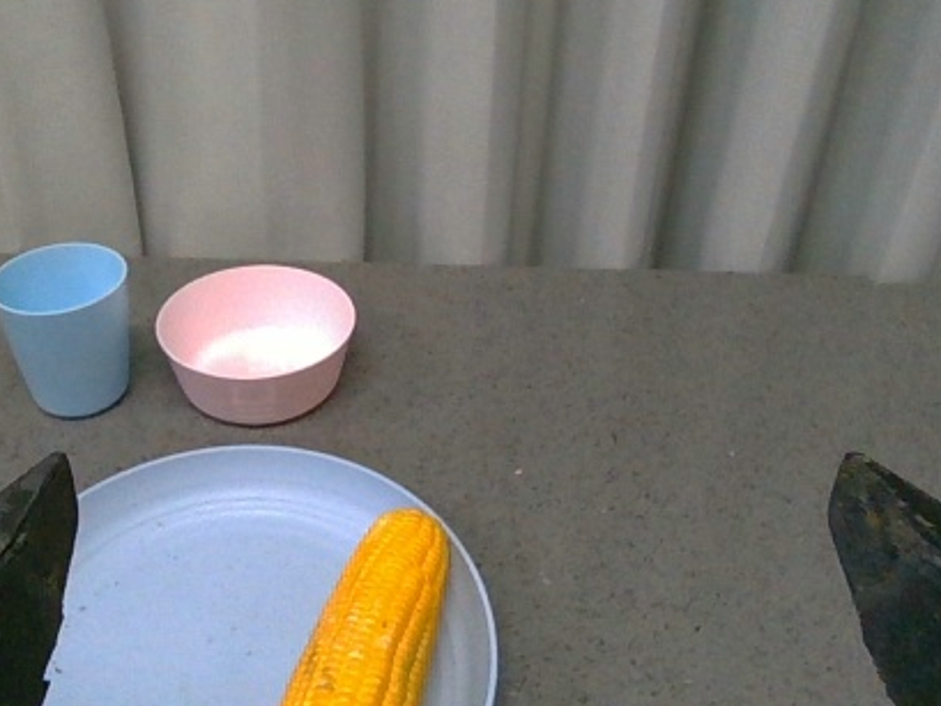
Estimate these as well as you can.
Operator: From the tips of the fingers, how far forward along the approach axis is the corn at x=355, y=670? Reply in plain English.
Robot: Ignoring sideways offset, the corn at x=355, y=670 is ahead of the fingertips along the tool axis by 14.6 cm.
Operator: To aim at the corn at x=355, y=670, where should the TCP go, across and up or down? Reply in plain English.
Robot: You point straight at the corn at x=355, y=670 after moving 1.0 cm to the left and 23.2 cm down.
